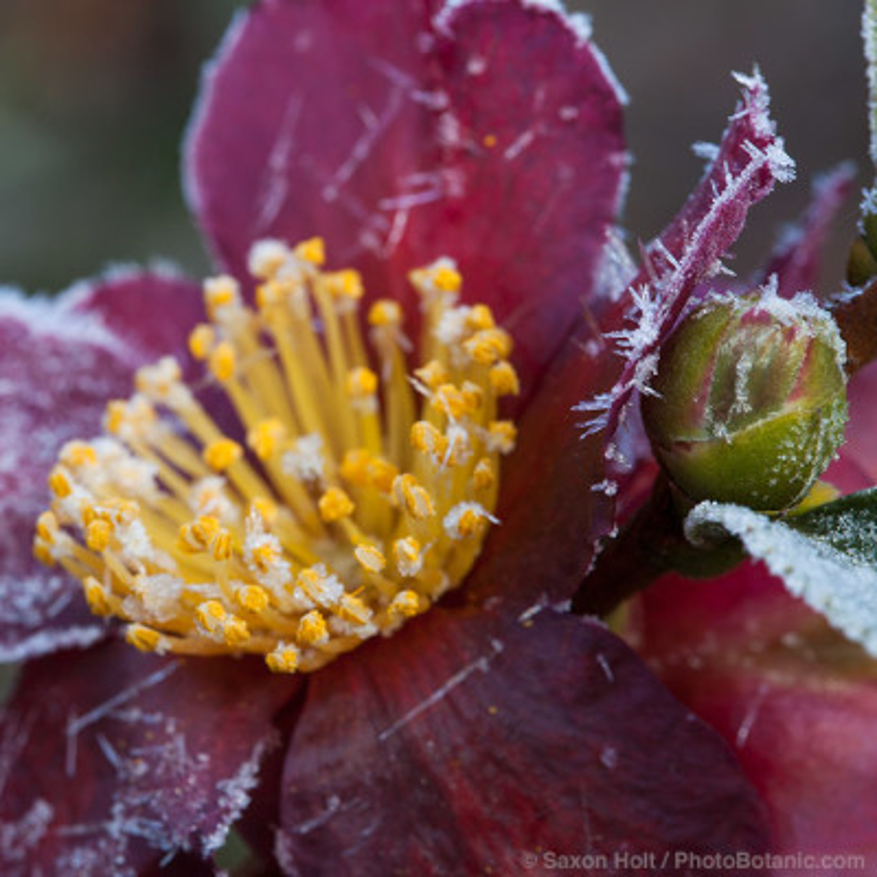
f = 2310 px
If you measured from the camera, would the green bud scale or the flower center be closer? The green bud scale
How far into the scene is point column 731, row 202, counting from the camera? 0.099 metres
Depth to point column 404, row 628, please. 0.115 metres
Can you tell how far point column 18, row 536 is from the camera? 0.129 metres
Not the pixel distance, the real one: how far is the green bud scale located at column 748, row 400 from the flower center located at column 299, row 476? 0.031 metres
